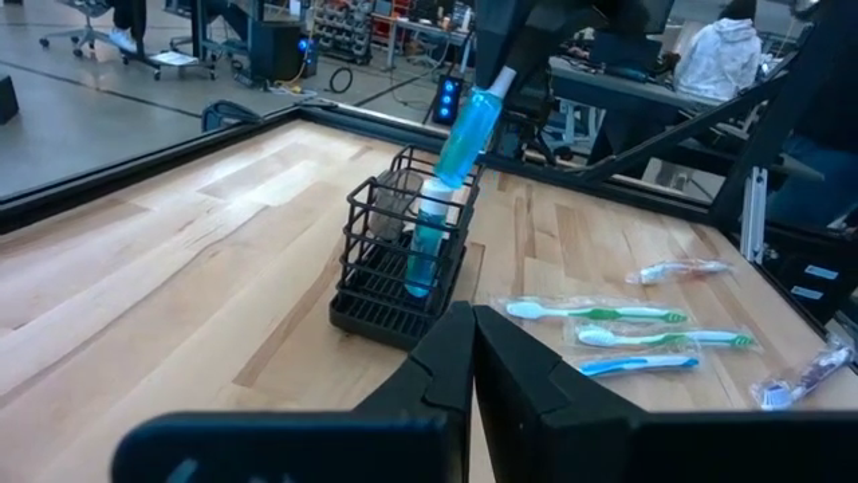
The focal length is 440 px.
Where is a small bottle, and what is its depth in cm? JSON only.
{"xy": [472, 129], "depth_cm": 30.8}
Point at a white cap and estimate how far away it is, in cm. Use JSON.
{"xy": [436, 189], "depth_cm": 32.8}
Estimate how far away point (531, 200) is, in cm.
65.6
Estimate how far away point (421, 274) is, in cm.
35.1
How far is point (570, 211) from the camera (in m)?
0.66
